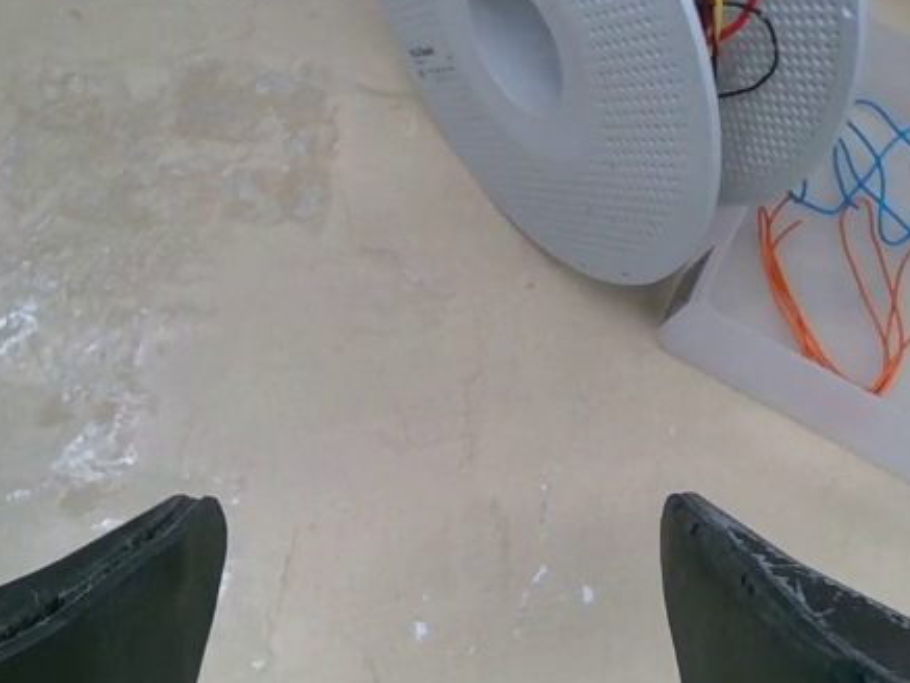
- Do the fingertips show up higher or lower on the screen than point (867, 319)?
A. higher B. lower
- B.
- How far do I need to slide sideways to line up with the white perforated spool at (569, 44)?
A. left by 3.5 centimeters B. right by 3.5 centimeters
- B.
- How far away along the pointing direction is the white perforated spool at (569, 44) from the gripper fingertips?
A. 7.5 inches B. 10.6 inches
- A.
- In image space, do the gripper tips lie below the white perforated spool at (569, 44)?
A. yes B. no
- A.
